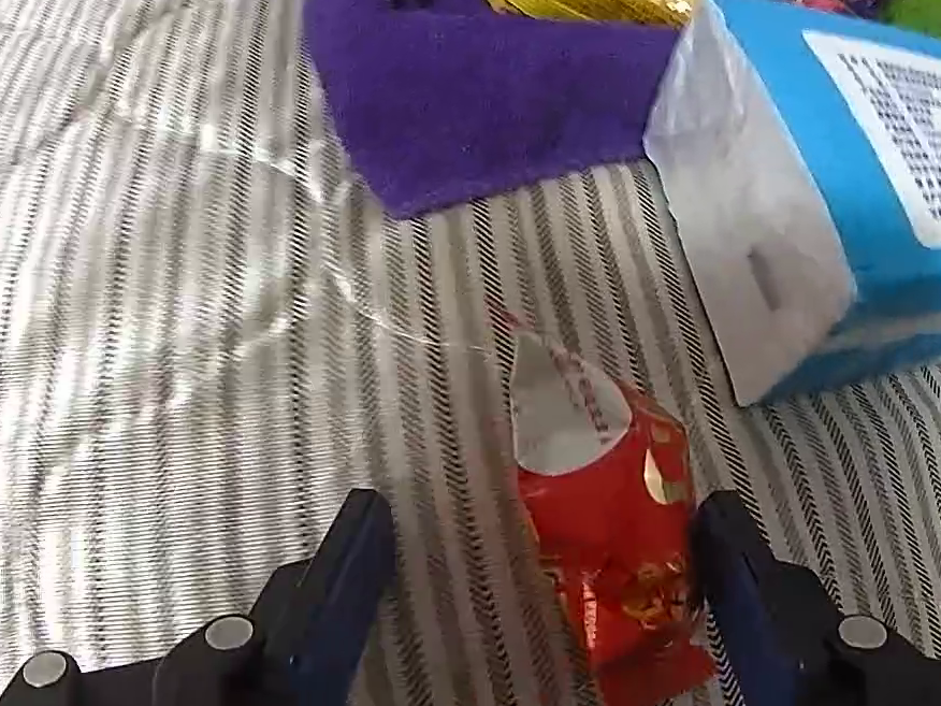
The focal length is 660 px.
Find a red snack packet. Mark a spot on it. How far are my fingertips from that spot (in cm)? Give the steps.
Where the fingertips would meet: pixel (540, 508), depth ≈ 13.1 cm
Red snack packet: pixel (603, 460), depth ≈ 11.4 cm
Forward = object depth − fingertip depth = 11.4 − 13.1 = -1.7 cm
Right of the fingertips ≈ 1.1 cm
Down from the fingertips ≈ -1.3 cm
Straight-line distance = √(forward² + right² + down²) = √((-1.7)² + 1.1² + (-1.3)²) = 2.4 cm
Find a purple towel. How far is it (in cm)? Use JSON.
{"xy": [453, 101], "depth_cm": 15.0}
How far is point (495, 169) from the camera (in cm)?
16.7
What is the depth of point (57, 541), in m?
0.108
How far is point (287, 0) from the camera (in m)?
0.198
